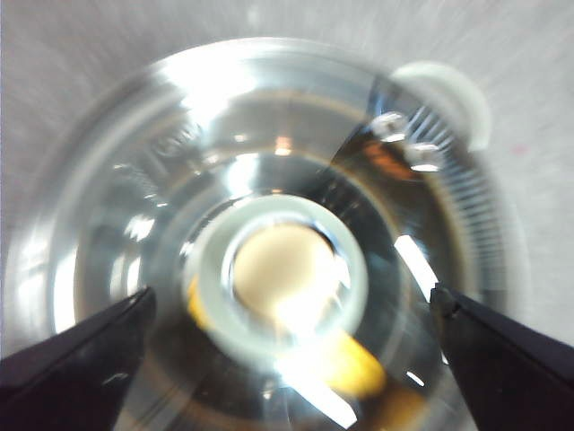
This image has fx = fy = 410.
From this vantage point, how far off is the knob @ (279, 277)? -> roughly 15.2 centimetres
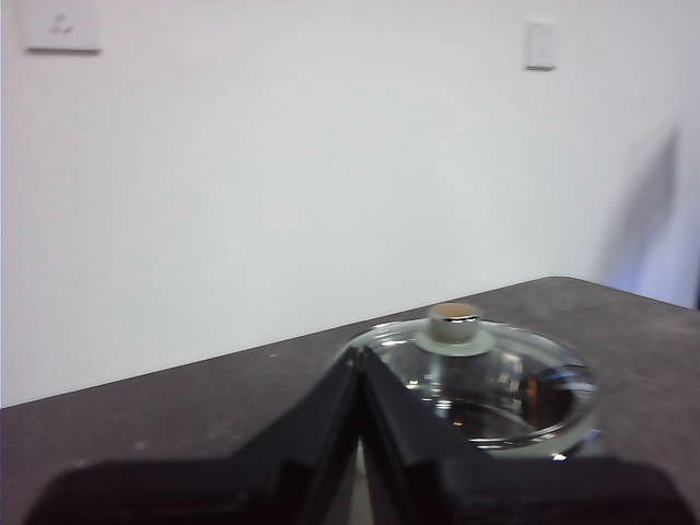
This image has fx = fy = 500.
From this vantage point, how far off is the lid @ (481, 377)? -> roughly 51.1 centimetres
